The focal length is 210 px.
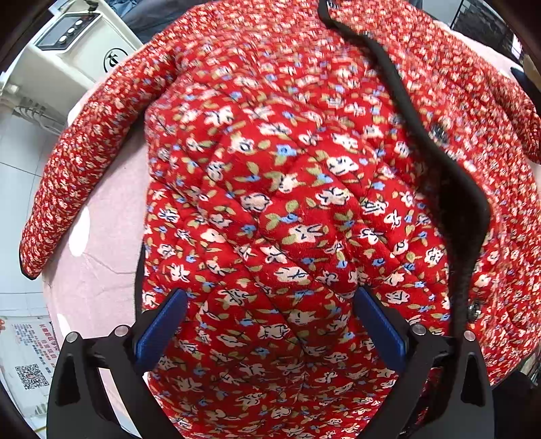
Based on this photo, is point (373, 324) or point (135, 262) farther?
point (135, 262)

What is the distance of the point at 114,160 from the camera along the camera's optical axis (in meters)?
0.22

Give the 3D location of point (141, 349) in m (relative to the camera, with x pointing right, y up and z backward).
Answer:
(-0.049, -0.047, -0.060)

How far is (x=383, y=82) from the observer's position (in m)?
0.14

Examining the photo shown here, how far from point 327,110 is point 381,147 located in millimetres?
53

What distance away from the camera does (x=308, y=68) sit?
6.30 inches

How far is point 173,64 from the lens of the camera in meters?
0.18

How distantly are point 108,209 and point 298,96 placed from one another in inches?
9.98

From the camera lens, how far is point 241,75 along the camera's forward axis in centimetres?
14.6

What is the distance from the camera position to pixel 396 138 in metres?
0.14

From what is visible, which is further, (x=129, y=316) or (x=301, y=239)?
(x=129, y=316)

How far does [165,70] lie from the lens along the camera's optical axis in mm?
180

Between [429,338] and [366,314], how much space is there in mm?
47

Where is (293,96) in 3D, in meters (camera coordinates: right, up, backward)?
(0.022, 0.112, -0.152)

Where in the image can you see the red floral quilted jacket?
(287,203)

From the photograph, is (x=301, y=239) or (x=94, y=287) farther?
(x=94, y=287)

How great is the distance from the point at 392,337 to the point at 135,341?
4.19 inches

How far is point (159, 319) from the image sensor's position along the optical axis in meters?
0.08
